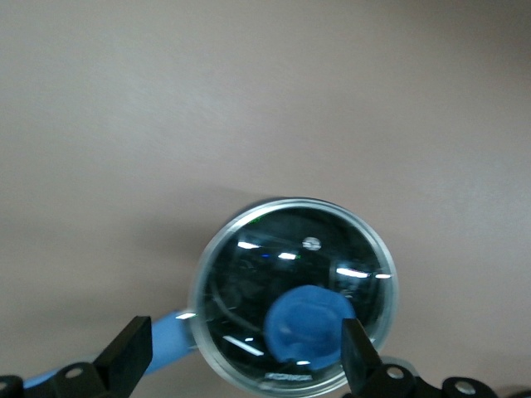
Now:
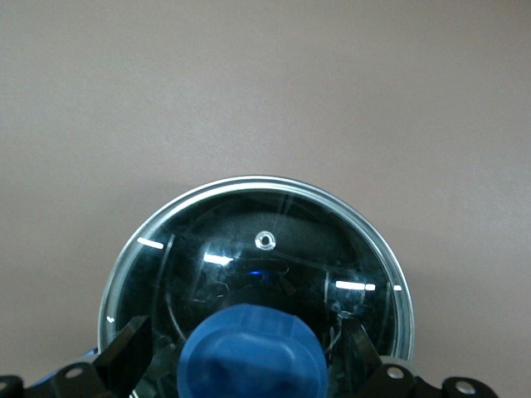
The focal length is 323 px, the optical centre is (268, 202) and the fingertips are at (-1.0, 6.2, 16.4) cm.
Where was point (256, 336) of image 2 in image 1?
[313, 305]
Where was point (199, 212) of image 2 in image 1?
[267, 219]
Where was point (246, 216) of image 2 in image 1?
[296, 222]
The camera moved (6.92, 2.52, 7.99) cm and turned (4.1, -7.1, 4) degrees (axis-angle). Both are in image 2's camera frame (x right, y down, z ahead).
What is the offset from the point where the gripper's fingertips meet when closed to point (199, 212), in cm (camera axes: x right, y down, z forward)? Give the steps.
Match in image 1: (267, 219)
Lens distortion: small
With the camera's turn undone = (267, 219) rotated by (-4.1, 7.1, -4) degrees = (309, 241)
Parallax in x = 309 - 199 = 110 px
Pixels from centre = 309 - 268 = 41 px
Depth = (focal length * move right - pixels from centre * move ahead) / parallax = (323 * 6.92 - 41 * 7.99) / 110 = (2235.16 - 327.59) / 110 = 1907.57 / 110 = 17.3 cm
Right of the camera = (x - centre x) * depth / focal length = (199 - 268) * 17.3 / 323 = -3.7 cm
Down from the camera = (y - centre y) * depth / focal length = (212 - 202) * 17.3 / 323 = 0.5 cm
Offset = (right, down, depth) - fingertips = (-3.7, 0.5, 17.3) - (-1.0, 6.2, 16.4) = (-2.7, -5.7, 0.9) cm
Between the fingers? no
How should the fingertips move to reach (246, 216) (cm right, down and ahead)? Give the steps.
Match in image 1: (296, 222)
Lens distortion: small
With the camera's turn undone = (296, 222) rotated by (-4.1, 7.1, -4) degrees = (339, 242)
Parallax in x = 339 - 246 = 93 px
Pixels from centre = 339 - 268 = 71 px
Depth = (focal length * move right - pixels from centre * move ahead) / parallax = (323 * 6.92 - 71 * 7.99) / 93 = (2235.16 - 567.29) / 93 = 1667.87 / 93 = 17.9 cm
Right of the camera = (x - centre x) * depth / focal length = (246 - 268) * 17.9 / 323 = -1.2 cm
Down from the camera = (y - centre y) * depth / focal length = (216 - 202) * 17.9 / 323 = 0.8 cm
Offset = (right, down, depth) - fingertips = (-1.2, 0.8, 17.9) - (-1.0, 6.2, 16.4) = (-0.2, -5.4, 1.5) cm
Between the fingers? no
